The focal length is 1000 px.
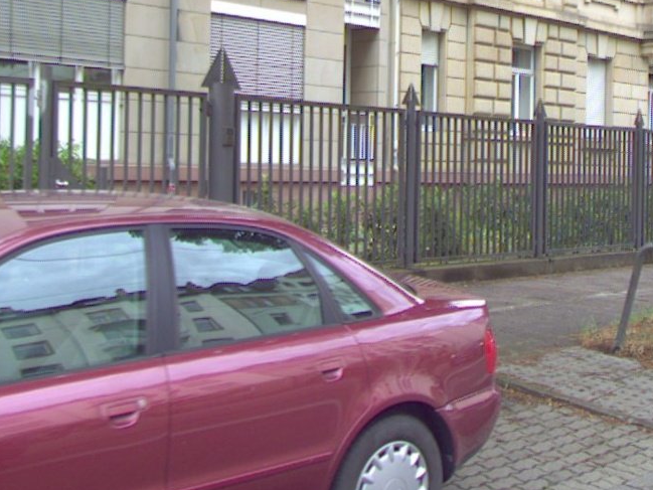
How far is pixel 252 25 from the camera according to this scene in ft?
55.8

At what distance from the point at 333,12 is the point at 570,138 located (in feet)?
25.8

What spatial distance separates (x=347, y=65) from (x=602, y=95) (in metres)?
8.42

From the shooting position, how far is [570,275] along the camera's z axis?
12625mm

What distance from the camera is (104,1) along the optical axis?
15014 mm

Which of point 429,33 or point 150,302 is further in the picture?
point 429,33

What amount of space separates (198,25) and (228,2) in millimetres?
751

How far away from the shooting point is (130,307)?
4827 mm

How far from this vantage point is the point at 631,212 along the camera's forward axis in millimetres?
15238

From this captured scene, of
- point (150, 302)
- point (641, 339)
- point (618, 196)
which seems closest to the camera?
point (150, 302)

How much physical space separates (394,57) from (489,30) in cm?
281

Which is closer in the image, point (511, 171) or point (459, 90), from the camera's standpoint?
point (511, 171)

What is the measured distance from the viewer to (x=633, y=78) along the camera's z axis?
2558 centimetres

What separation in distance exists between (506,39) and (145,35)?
360 inches

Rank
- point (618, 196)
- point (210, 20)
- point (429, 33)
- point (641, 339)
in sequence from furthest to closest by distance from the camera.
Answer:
point (429, 33) → point (210, 20) → point (618, 196) → point (641, 339)

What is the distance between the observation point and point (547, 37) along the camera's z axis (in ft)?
74.3

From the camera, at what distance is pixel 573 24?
76.3 ft

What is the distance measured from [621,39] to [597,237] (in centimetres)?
1257

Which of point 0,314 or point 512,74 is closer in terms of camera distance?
point 0,314

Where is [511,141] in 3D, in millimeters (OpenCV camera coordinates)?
(2344, -1272, 12615)

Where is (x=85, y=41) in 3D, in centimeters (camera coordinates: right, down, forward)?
(-363, -295, 1488)

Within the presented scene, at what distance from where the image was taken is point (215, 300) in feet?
14.6

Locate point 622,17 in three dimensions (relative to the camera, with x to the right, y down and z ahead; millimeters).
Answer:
(7489, -5550, 25001)
